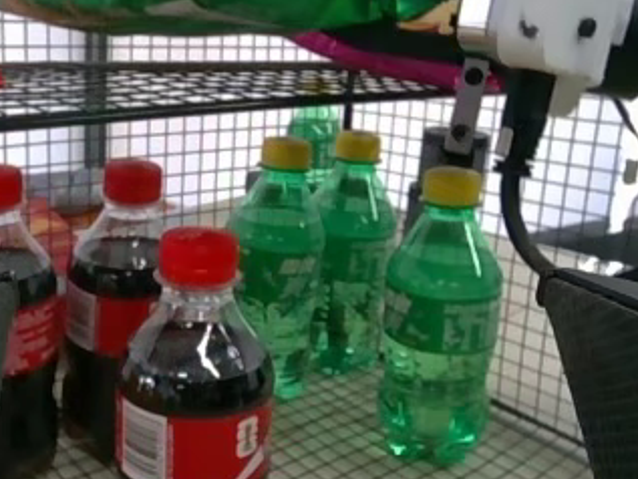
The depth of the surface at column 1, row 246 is 0.336 m.
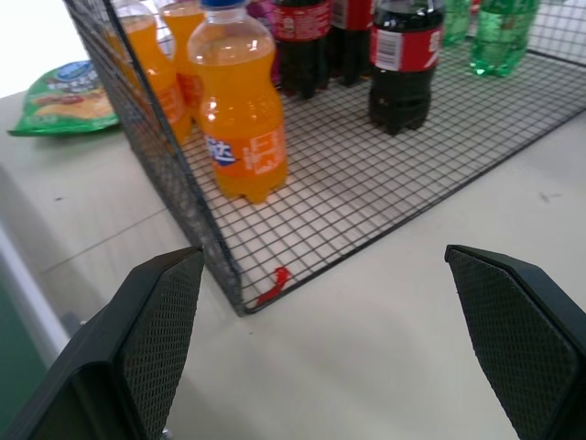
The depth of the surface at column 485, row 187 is 0.282 m.
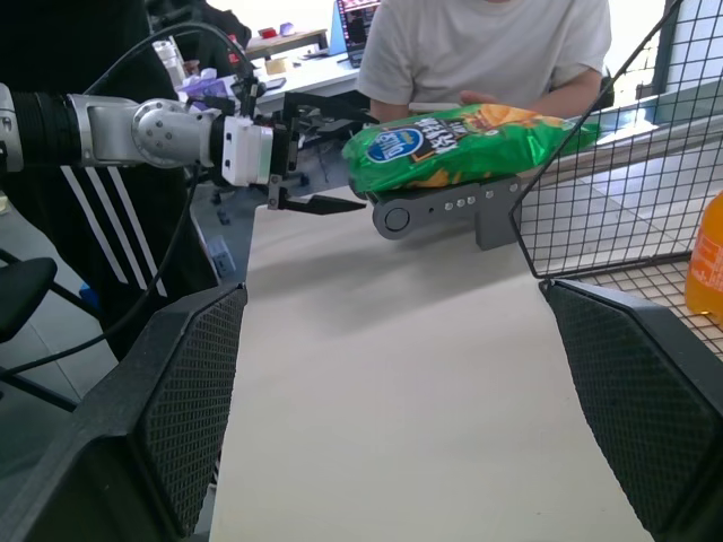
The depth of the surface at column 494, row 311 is 0.353 m.
